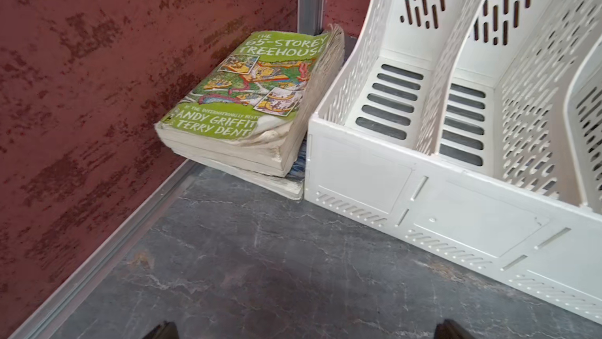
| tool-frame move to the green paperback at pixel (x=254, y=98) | 5.0 cm to the left, 3.9 cm up and 20.3 cm forward |
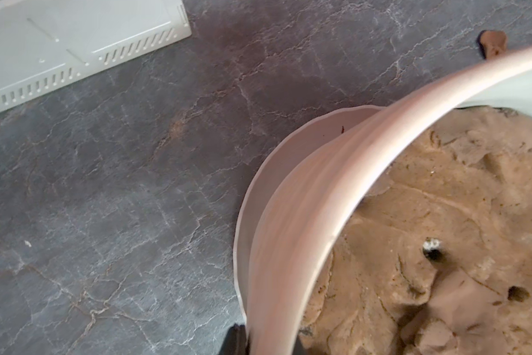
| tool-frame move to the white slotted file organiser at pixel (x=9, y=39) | 14.7 cm to the left, 7.8 cm up and 12.1 cm forward |
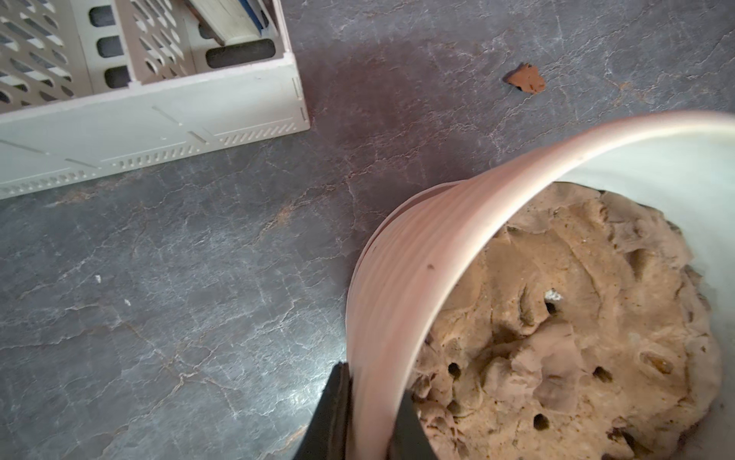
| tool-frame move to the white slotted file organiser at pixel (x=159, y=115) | 12.4 cm to the left, 7.5 cm up and 10.5 cm forward |
